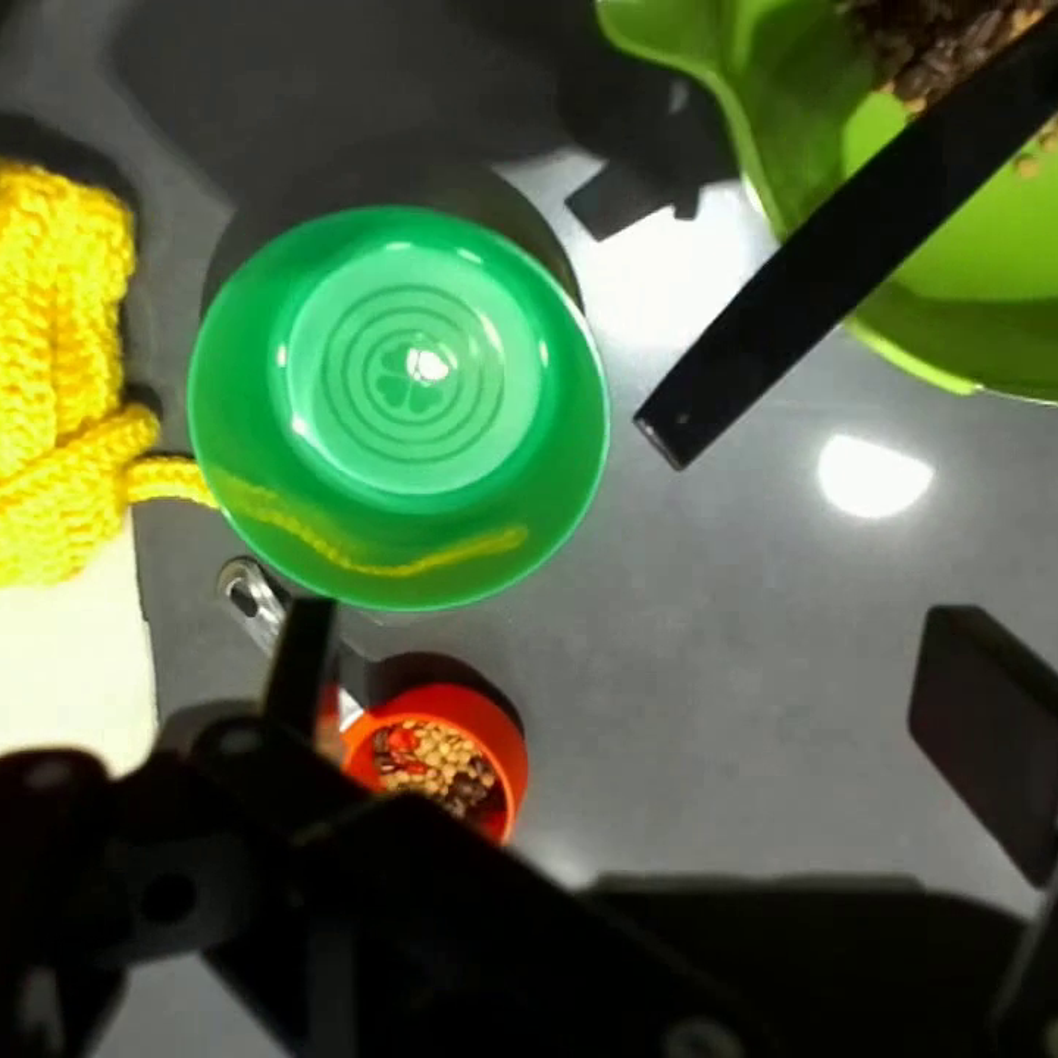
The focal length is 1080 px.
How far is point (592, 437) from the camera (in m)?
0.316
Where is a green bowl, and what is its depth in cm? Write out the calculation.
Position in the image: (404, 463)
Endpoints: (197, 459), (599, 359)
Size in the image = √((599 − 197)² + (459 − 359)²) = 414 px
Physical size ≈ 12.4 cm
Distance from the camera = focal length × physical size ÷ size in the image = 1080 × 12.4 ÷ 414 = 32.3 cm
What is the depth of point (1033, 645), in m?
0.367
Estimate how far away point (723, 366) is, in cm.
22.7
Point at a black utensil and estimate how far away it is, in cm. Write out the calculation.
Position in the image: (860, 243)
Endpoints: (850, 178), (917, 248)
Size in the image = √((917 − 850)² + (248 − 178)²) = 97 px
Physical size ≈ 2.1 cm
Distance from the camera = focal length × physical size ÷ size in the image = 1080 × 2.1 ÷ 97 = 23.4 cm
